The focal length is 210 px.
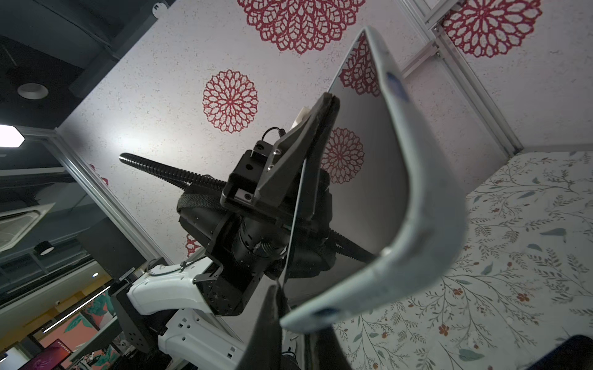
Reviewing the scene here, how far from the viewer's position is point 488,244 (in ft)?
1.41

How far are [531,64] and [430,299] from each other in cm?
53.2

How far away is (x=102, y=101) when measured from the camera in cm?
62.7

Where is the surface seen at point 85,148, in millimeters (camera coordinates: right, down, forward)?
(-650, -94, 644)

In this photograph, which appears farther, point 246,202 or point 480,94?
point 480,94

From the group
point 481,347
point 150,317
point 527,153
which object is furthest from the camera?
point 527,153

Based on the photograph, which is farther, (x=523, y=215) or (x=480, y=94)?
(x=480, y=94)

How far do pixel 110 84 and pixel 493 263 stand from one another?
1.04 m

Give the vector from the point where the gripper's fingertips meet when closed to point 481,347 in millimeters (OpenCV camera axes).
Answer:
(281, 184, 216)

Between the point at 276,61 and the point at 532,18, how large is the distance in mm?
564

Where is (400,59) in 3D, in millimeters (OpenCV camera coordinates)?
(312, -334, 606)

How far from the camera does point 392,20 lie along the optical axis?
0.60 m

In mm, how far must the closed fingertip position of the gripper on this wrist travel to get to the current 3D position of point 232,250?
158

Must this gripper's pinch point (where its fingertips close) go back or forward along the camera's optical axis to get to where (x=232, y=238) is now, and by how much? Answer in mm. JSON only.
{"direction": "forward", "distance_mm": 135}

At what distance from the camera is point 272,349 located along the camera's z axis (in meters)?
0.06

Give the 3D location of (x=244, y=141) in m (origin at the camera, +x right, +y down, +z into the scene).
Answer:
(-0.153, -0.113, 0.636)

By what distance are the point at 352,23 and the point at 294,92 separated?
24.6 cm

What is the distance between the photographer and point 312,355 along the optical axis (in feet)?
0.20

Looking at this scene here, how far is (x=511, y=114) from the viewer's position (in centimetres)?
56.6

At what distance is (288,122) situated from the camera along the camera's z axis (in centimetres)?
63.0

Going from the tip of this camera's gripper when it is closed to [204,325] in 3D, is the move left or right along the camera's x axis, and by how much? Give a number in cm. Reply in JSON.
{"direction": "left", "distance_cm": 16.4}

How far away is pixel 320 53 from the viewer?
1.993 ft

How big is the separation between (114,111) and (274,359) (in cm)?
82.6

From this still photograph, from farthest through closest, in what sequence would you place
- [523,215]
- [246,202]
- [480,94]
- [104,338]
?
[104,338] → [480,94] → [523,215] → [246,202]

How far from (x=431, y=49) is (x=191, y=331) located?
0.85 metres

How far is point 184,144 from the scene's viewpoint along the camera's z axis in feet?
2.10

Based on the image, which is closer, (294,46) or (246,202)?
(246,202)
